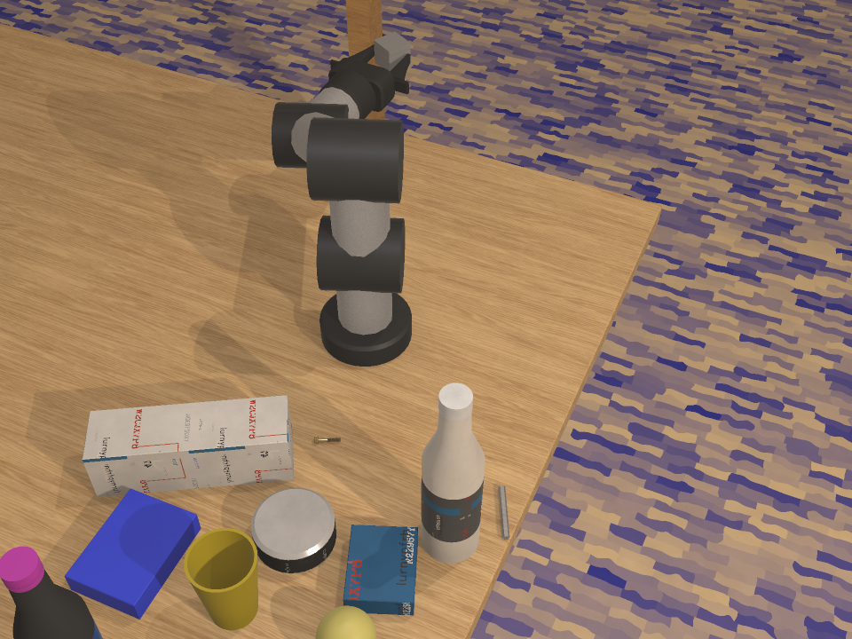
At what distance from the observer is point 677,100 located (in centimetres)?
292.5

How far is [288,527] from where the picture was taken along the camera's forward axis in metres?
1.002

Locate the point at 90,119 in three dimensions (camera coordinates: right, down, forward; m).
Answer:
(-0.524, -0.313, 1.552)

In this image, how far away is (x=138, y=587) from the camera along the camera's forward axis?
3.157 feet

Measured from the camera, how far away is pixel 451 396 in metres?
0.868

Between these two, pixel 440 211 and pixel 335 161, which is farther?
pixel 440 211

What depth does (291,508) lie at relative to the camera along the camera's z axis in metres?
1.017

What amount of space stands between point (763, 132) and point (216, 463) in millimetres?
2232

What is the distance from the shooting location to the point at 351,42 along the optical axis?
2214mm

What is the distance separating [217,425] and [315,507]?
0.137 metres

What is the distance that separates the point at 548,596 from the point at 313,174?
42.93 inches

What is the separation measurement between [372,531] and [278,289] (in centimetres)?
40.3

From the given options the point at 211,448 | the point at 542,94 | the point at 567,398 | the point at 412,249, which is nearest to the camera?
the point at 211,448

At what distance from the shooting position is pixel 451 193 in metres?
1.430

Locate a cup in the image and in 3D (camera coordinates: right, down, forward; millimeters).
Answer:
(224, 569), at (-196, 244, 969)

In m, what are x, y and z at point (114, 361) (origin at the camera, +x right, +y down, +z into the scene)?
(-0.378, 0.051, 1.202)

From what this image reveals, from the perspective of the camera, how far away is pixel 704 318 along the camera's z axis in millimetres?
2306

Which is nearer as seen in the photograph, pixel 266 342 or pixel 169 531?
pixel 169 531
